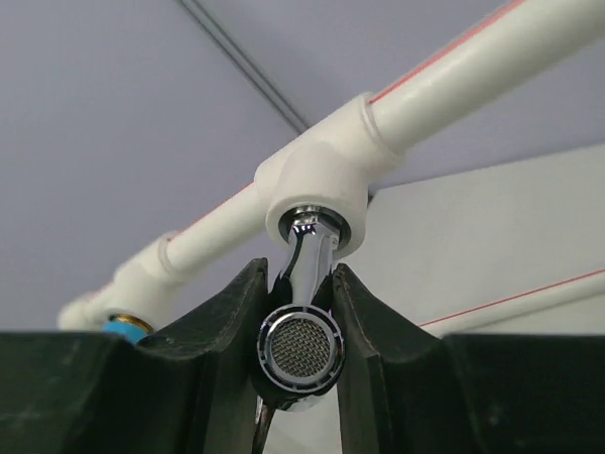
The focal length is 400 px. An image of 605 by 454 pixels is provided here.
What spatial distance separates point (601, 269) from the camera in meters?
0.438

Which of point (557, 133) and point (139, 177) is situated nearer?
point (557, 133)

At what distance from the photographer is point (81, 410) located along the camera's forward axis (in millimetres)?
32

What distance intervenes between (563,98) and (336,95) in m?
0.377

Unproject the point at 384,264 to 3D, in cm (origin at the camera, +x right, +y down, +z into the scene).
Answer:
(15.0, 6.9, 71.9)

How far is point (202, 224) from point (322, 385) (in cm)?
14.1

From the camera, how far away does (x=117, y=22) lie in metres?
0.682

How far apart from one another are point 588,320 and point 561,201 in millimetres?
190

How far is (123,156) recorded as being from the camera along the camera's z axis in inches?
26.61

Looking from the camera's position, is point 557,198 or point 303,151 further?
point 557,198

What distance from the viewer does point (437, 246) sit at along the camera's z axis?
0.654 m

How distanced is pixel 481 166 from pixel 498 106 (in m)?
0.135

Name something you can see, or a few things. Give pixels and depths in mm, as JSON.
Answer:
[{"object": "tee socket", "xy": [319, 181], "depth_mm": 144}, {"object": "chrome faucet", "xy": [299, 352], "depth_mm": 99}]

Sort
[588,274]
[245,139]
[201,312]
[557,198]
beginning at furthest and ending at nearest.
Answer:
[245,139], [557,198], [588,274], [201,312]

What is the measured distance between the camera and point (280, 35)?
28.08 inches

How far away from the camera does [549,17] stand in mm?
118

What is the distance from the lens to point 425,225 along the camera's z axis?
71.5 cm

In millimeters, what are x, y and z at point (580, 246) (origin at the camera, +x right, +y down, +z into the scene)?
(341, 24, 478)
